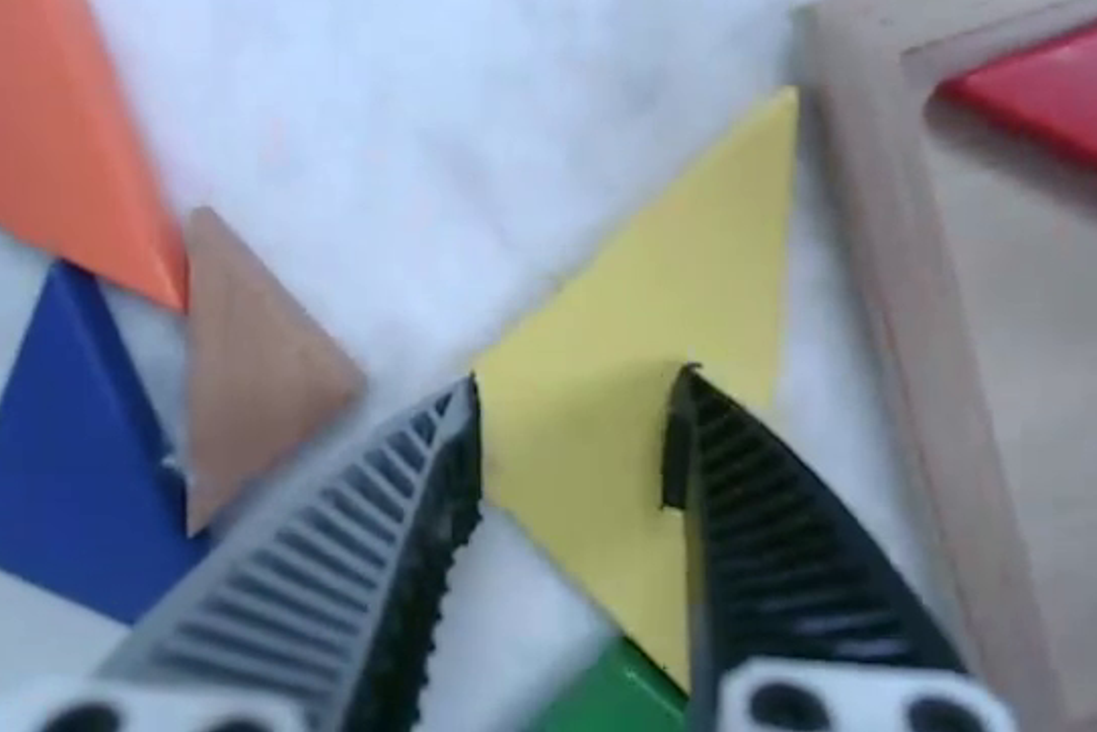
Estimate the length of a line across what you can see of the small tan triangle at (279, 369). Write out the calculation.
Actual size ≈ 2.4 cm
Edge pixels: (187, 369), (359, 369)
Size in pixels = 359 − 187 = 172 px
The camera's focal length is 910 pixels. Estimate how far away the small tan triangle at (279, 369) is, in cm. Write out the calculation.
Depth = focal length × actual size / size in pixels = 910 × 2.4 / 172 = 12.7 cm
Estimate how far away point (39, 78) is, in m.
0.12
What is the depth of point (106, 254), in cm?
12.4
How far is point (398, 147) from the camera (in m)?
0.13
